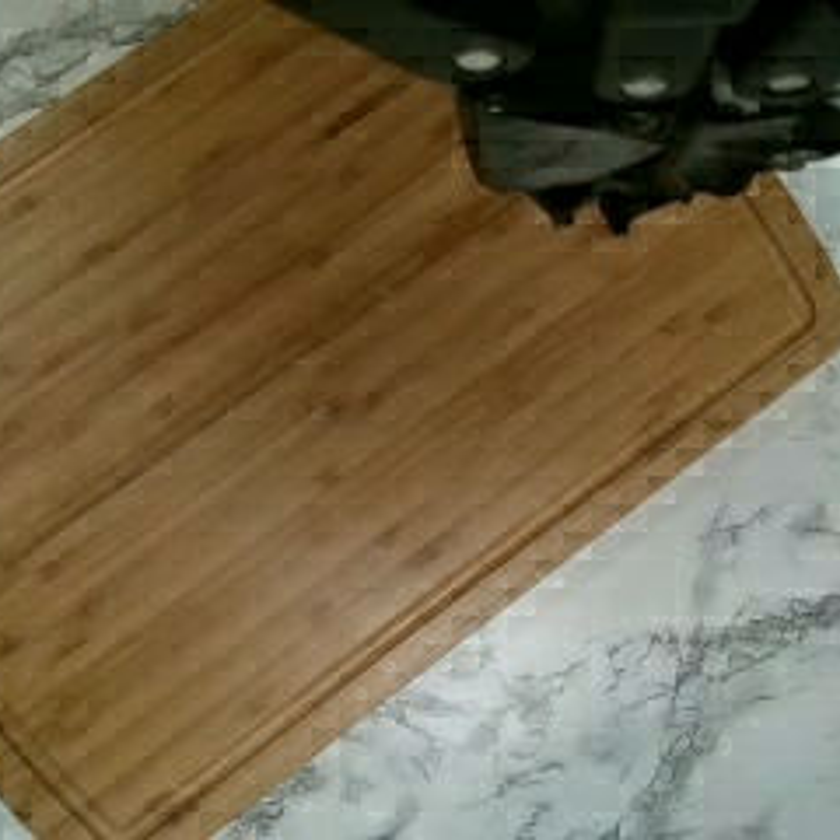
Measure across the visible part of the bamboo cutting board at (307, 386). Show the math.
True size ≈ 29.2 cm
Edge pixels: (79, 92), (487, 617)
Size in the image = √((487 − 79)² + (617 − 92)²) = 665 px
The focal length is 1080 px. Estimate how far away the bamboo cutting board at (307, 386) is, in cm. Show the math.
Depth = focal length × true size ÷ size in the image = 1080 × 29.2 ÷ 665 = 47.4 cm
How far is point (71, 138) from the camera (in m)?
0.480
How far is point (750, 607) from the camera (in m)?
0.458
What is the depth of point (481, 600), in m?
0.447
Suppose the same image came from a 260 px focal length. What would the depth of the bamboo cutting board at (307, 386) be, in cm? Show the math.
Depth = focal length × true size ÷ size in the image = 260 × 29.2 ÷ 665 = 11.4 cm
